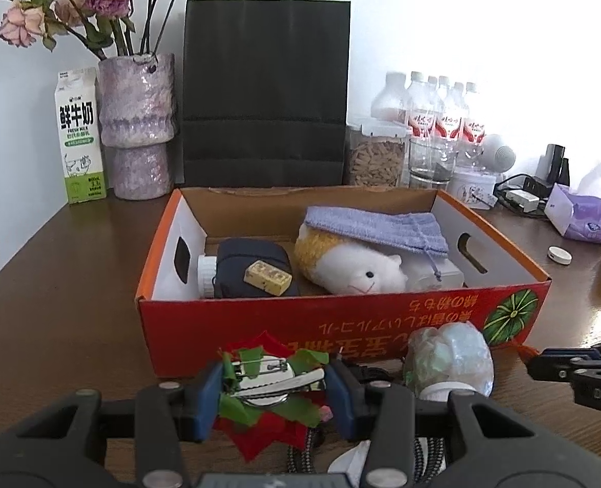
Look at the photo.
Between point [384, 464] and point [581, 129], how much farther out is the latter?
69 centimetres.

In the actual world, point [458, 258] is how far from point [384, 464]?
39 centimetres.

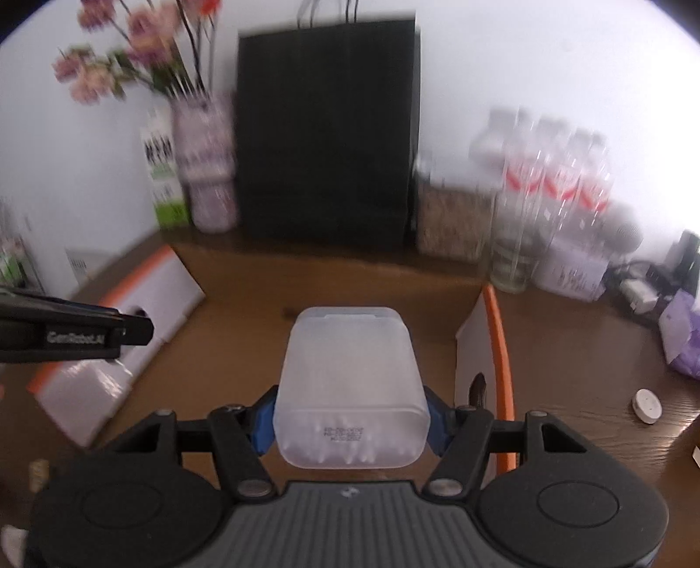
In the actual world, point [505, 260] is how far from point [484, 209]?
7 centimetres.

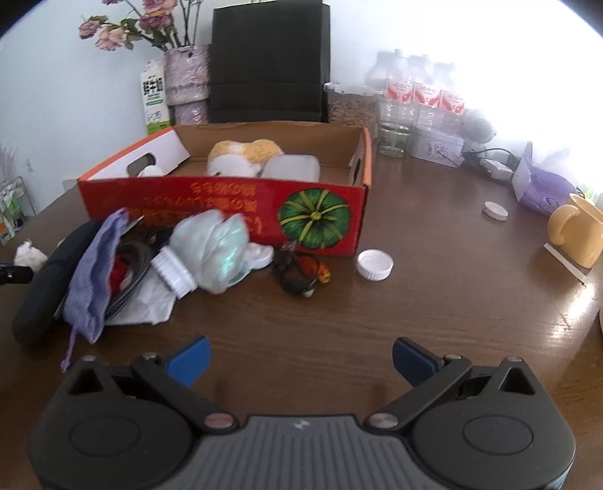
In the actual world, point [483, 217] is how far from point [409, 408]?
36 centimetres.

